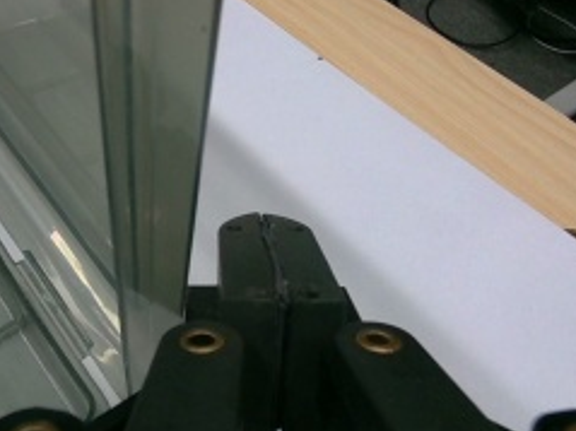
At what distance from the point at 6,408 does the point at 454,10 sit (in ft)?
5.238

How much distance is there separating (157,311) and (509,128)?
245mm

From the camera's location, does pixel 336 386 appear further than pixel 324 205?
No

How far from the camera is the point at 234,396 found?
0.059m

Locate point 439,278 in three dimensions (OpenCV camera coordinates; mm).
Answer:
(51, 22, 189)

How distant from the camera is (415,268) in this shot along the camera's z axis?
189mm

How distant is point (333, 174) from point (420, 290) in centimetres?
5.5

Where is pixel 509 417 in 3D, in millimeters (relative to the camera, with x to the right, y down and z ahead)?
(65, 60, 163)

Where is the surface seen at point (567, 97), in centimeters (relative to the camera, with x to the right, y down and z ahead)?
(64.2, -27.4, 132.1)

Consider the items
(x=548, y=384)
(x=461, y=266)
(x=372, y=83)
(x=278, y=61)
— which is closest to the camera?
(x=548, y=384)

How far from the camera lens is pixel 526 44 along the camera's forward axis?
146.5cm

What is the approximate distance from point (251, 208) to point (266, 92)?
65mm

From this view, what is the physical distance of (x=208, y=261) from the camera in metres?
0.175

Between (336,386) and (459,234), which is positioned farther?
(459,234)

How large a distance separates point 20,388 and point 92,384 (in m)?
0.022

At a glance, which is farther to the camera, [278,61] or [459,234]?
[278,61]

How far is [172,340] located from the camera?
0.068 meters

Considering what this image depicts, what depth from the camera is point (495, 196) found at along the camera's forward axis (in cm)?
21.6

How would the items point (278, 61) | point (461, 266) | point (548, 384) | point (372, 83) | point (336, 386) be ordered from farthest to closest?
1. point (372, 83)
2. point (278, 61)
3. point (461, 266)
4. point (548, 384)
5. point (336, 386)

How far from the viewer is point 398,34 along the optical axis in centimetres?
31.4

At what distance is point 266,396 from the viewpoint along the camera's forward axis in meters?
0.079

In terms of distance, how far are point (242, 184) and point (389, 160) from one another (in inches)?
2.45

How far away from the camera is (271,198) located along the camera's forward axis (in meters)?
0.196
